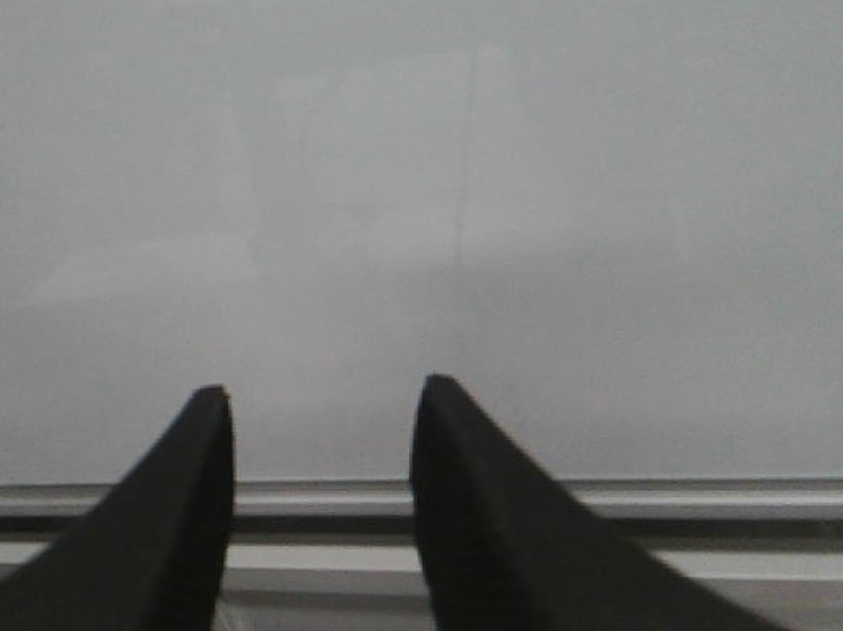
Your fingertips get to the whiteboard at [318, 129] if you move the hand 0.001 metres left, 0.002 metres up and 0.179 metres forward.
